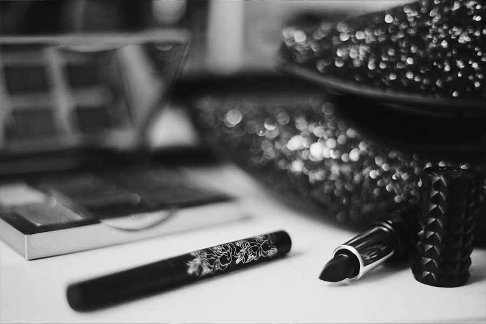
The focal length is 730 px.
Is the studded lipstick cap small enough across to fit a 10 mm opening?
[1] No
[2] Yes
[1] No

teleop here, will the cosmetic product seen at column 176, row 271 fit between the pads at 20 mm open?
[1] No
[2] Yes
[2] Yes

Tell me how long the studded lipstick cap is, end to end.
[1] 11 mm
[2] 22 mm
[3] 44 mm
[3] 44 mm

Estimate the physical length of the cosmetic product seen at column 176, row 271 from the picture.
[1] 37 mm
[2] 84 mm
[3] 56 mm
[2] 84 mm

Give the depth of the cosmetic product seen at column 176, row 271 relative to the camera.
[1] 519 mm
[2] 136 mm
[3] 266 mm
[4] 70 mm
[3] 266 mm

